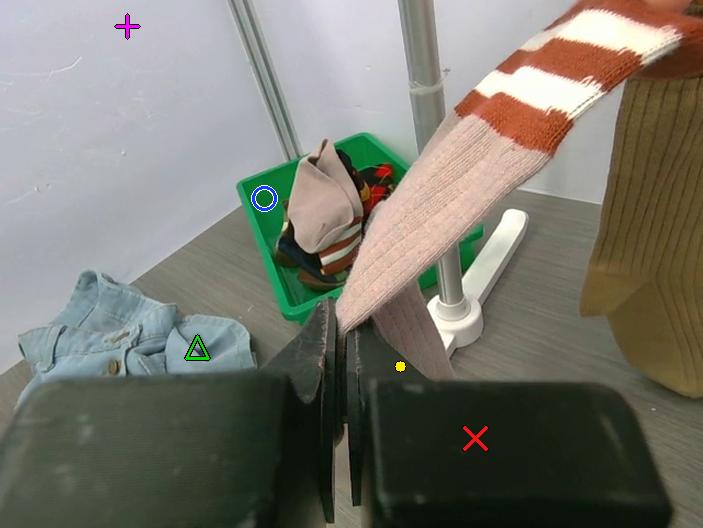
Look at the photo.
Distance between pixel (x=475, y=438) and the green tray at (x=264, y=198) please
roughly 0.736 metres
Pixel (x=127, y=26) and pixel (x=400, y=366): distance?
roughly 0.757 metres
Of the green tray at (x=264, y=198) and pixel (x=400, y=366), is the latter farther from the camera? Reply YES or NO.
NO
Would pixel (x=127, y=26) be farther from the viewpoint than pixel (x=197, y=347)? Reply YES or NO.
YES
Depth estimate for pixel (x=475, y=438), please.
roughly 0.032 metres
